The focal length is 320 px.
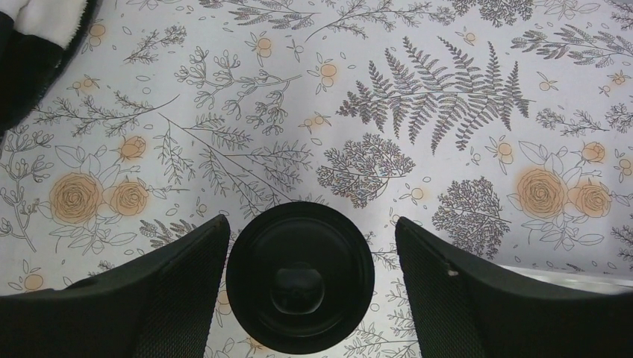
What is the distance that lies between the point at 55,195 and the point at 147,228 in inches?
2.99

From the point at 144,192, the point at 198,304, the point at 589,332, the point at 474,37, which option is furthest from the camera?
the point at 474,37

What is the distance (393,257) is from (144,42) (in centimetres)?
26.5

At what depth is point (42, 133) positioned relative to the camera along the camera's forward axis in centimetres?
24.8

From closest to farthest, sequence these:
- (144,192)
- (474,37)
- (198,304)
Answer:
(198,304) < (144,192) < (474,37)

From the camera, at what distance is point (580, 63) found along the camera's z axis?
0.879 ft

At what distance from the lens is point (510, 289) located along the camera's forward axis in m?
0.069

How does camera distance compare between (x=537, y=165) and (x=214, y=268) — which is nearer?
(x=214, y=268)

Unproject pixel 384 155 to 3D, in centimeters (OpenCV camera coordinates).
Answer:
(5.2, -2.1, 25.1)

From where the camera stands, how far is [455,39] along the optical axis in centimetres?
26.9

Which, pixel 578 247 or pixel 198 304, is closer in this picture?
pixel 198 304

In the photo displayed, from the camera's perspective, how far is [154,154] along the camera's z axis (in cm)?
24.7

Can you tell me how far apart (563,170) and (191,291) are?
0.929ft

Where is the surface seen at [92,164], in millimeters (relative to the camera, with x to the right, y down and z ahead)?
(-174, -14, 245)

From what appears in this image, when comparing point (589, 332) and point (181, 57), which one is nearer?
point (589, 332)

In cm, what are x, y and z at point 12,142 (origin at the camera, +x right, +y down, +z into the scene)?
(-23.7, -3.1, 24.6)

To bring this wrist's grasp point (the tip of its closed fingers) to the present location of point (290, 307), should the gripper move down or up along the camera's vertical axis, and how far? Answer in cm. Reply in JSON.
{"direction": "down", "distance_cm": 3.0}

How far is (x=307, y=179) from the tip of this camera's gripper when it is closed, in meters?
0.100

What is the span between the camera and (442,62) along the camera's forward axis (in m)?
0.265

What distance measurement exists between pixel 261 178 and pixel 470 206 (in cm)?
16.2

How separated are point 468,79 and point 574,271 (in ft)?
0.557

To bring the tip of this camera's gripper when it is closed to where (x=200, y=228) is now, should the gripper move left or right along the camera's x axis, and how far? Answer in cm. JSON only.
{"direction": "left", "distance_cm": 4.4}

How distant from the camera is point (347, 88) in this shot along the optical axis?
260 millimetres

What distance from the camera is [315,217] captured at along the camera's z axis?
5.26 inches

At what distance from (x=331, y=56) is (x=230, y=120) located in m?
0.098

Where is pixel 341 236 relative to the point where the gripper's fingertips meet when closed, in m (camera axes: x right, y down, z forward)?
(0.012, 0.003, -0.017)

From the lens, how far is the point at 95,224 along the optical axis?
238mm
